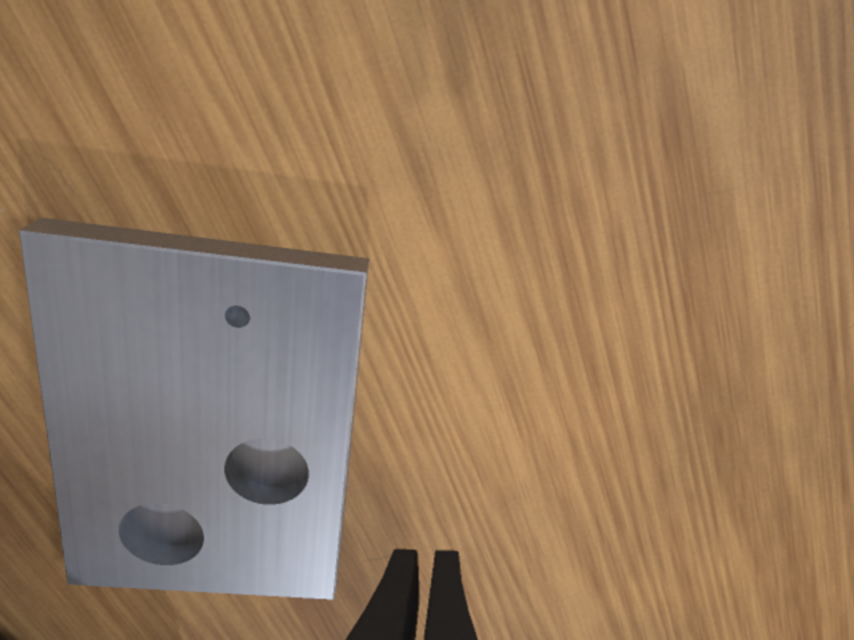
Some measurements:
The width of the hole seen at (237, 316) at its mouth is 5mm.
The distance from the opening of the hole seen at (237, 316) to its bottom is 4mm.
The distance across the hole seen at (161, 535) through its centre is 19mm.
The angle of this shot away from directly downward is 25 deg.
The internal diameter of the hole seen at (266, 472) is 19mm.
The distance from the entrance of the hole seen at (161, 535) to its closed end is 7mm.
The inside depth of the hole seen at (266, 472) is 6mm.
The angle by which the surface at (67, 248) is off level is 0 deg.
